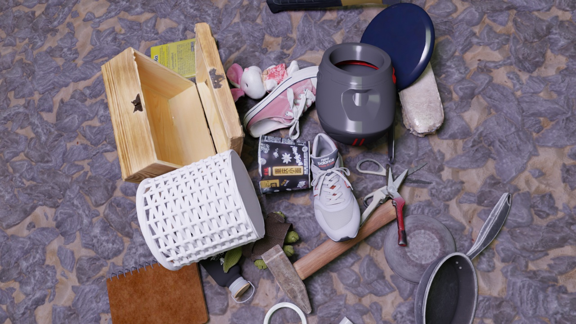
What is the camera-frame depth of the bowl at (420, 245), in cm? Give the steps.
Opposite edges: (390, 268), (442, 223)
Physical size across the line of sight ≈ 13.9 cm
Size in pixels = √((442 - 390)² + (268 - 223)²) = 69 px
Focal length ≈ 410 px
Depth = focal length · physical size / size in pixels = 410 · 13.9 / 69 = 82.6 cm
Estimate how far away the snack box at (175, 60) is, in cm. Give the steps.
Opposite edges: (150, 57), (195, 57)
Physical size across the line of sight ≈ 11.7 cm
Size in pixels = 195 - 150 = 45 px
Depth = focal length · physical size / size in pixels = 410 · 11.7 / 45 = 106.6 cm
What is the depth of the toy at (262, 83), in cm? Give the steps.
Opposite edges: (226, 76), (299, 69)
Physical size across the line of sight ≈ 17.7 cm
Size in pixels = √((299 - 226)² + (76 - 69)²) = 73 px
Depth = focal length · physical size / size in pixels = 410 · 17.7 / 73 = 99.4 cm
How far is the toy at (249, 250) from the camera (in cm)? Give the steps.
Opposite edges: (221, 259), (291, 224)
Physical size across the line of sight ≈ 17.0 cm
Size in pixels = √((291 - 221)² + (259 - 224)²) = 78 px
Depth = focal length · physical size / size in pixels = 410 · 17.0 / 78 = 89.4 cm
